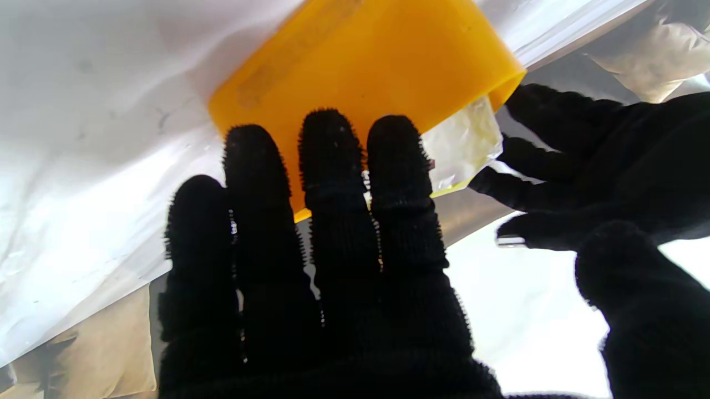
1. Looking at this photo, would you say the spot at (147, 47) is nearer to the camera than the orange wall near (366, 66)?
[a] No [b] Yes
[b] Yes
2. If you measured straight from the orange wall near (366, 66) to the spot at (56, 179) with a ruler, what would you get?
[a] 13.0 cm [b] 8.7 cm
[a] 13.0 cm
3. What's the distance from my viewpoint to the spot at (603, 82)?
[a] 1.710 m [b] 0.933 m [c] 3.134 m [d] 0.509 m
[d] 0.509 m
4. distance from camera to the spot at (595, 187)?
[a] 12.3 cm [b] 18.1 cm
[b] 18.1 cm
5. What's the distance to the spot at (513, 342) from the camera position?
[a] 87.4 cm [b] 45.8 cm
[b] 45.8 cm
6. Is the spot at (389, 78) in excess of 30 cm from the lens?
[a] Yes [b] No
[b] No
